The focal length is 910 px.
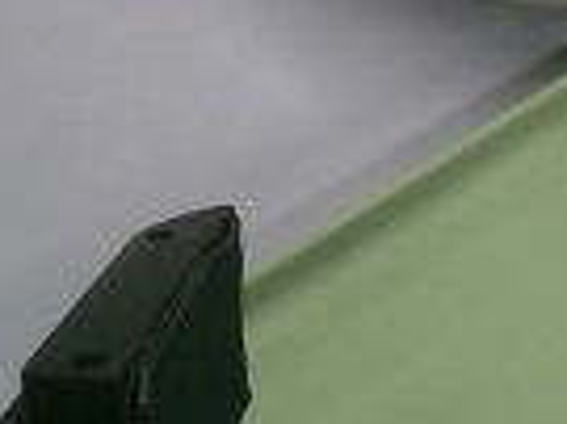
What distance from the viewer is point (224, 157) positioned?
8.25 inches

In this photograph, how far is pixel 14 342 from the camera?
0.624 ft

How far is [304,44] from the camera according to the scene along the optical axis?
0.729ft

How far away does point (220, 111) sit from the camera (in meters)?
0.214

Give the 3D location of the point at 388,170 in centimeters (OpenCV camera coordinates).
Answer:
(2.5, -1.0, 21.2)

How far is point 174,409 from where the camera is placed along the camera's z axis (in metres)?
0.081

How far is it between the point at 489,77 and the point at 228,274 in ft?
0.468

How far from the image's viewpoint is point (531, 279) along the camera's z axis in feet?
0.661

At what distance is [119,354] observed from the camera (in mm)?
76

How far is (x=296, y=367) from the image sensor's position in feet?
0.619

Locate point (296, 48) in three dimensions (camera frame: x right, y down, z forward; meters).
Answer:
(0.004, -0.039, 0.222)

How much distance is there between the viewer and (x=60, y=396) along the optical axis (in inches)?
2.90

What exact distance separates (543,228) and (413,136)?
0.124 feet

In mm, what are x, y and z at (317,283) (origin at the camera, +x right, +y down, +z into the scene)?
(8, 15, 195)

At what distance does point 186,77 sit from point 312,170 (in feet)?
0.118

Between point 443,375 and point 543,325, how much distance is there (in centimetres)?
2.7

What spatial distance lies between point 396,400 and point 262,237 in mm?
46
